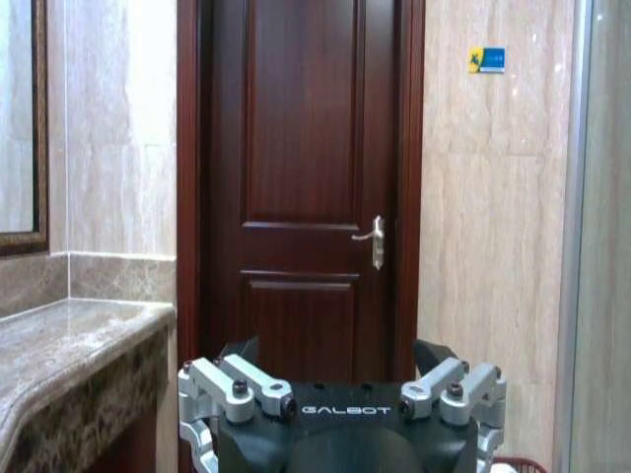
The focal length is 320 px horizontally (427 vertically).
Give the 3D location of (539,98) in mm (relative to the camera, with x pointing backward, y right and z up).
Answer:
(-1097, 743, 364)

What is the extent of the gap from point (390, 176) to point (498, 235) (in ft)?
1.297

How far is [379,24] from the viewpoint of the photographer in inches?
46.90

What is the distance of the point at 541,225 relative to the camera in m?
1.099

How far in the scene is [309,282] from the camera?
1207 millimetres

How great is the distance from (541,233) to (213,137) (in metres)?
1.192

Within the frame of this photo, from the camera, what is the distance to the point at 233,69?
1.200 meters

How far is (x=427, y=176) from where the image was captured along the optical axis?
110.2cm

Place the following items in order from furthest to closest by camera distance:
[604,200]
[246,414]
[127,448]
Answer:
[604,200]
[127,448]
[246,414]

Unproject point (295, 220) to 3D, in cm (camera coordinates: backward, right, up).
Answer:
(-120.5, -10.0, 5.6)

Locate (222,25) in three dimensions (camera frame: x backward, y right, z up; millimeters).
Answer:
(-1197, -374, 603)

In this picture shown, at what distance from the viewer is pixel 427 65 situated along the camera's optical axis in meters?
1.101

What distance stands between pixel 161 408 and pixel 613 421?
1.524 m

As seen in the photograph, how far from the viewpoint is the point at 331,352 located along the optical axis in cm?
121.0

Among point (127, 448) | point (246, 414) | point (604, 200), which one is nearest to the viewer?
point (246, 414)

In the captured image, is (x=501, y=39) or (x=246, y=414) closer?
(x=246, y=414)

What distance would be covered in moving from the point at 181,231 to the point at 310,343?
0.549 meters

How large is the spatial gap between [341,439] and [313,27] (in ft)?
4.135

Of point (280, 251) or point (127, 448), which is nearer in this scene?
point (127, 448)

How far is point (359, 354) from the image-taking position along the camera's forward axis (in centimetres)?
120.7

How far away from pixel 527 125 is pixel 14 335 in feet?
5.100

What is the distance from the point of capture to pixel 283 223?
1205 mm

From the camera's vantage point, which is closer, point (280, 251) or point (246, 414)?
point (246, 414)
